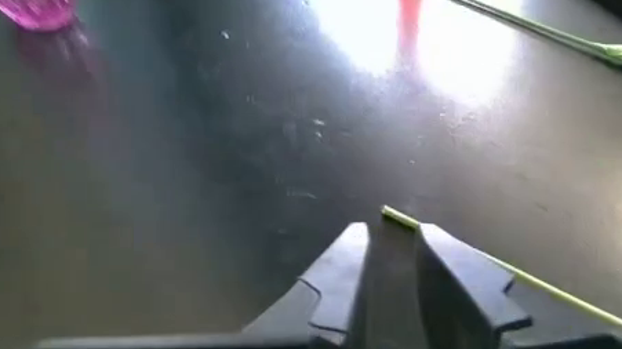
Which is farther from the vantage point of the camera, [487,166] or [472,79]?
[472,79]

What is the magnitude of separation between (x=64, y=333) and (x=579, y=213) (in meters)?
0.299

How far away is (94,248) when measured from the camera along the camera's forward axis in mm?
248

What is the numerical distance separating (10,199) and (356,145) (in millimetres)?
203

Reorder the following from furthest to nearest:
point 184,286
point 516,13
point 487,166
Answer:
1. point 516,13
2. point 487,166
3. point 184,286

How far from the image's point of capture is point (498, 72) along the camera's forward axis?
1.196 feet

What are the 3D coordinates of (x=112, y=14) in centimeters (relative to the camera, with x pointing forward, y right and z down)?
(37.9, -16.0, -13.0)

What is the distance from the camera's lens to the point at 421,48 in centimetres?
37.8

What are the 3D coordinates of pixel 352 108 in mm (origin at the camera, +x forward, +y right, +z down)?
(326, 31, -49)

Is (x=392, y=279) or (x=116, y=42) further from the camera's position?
(x=116, y=42)

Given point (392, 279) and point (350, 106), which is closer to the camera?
point (392, 279)

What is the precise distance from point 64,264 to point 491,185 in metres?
0.252

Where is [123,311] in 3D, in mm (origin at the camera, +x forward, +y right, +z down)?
(228, -90, 66)

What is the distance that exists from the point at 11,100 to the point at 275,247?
206mm

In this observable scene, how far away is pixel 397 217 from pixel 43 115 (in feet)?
0.774

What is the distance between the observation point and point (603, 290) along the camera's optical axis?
0.797 ft

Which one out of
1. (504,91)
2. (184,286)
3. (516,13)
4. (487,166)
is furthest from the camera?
(516,13)

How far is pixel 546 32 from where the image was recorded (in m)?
0.410

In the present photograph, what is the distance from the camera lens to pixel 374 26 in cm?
39.4

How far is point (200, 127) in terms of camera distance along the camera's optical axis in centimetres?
30.6

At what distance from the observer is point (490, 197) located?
28.1 cm

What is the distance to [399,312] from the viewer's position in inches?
9.13

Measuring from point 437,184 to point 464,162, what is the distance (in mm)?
30
